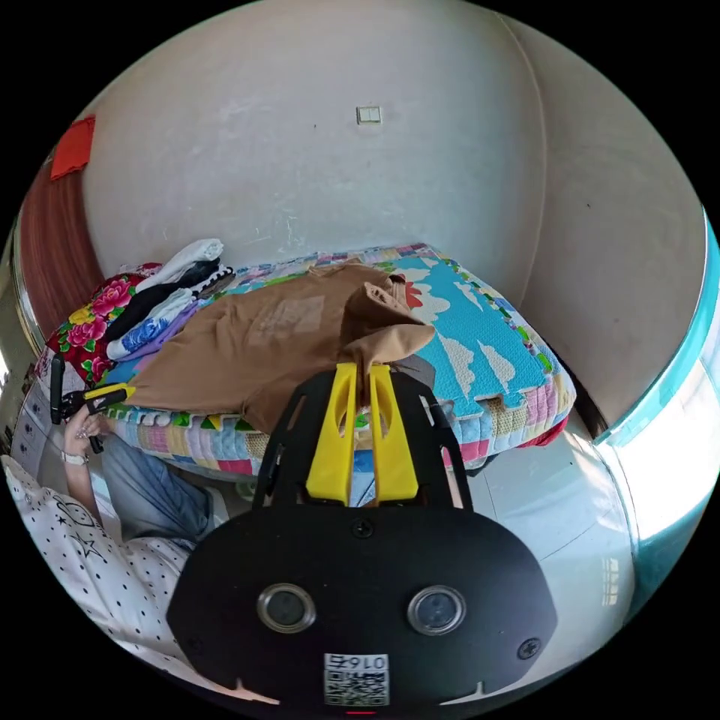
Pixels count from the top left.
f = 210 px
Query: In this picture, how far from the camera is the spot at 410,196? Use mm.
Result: It's about 911 mm away.
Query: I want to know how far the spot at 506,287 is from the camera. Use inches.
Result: Approximately 52.4 in.
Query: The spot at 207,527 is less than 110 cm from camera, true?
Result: Yes.
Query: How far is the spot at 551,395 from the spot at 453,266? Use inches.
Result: It's about 23.5 in.
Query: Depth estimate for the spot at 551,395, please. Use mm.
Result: The camera is 318 mm from the spot at 551,395.
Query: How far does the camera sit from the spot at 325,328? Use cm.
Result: Roughly 48.2 cm from the viewpoint.
